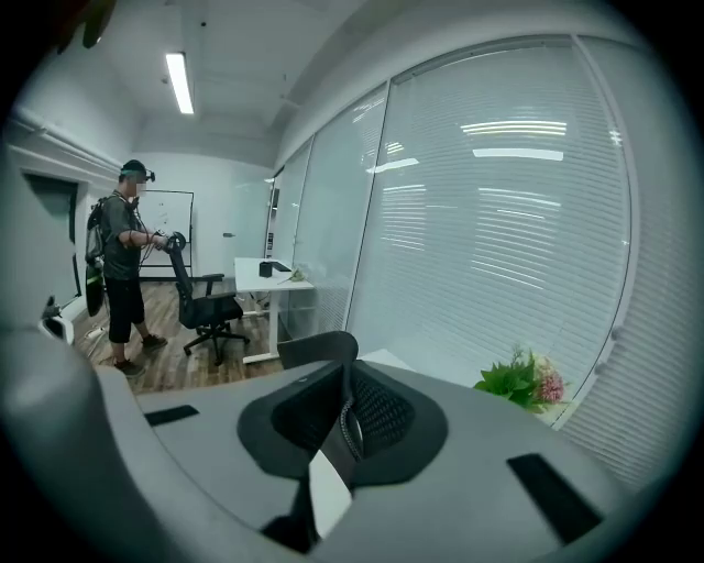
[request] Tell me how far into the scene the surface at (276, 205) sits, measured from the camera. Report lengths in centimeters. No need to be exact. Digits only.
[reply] 338
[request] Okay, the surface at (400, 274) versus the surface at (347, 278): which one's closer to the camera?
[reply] surface at (400, 274)
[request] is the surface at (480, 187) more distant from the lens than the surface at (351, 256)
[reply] no
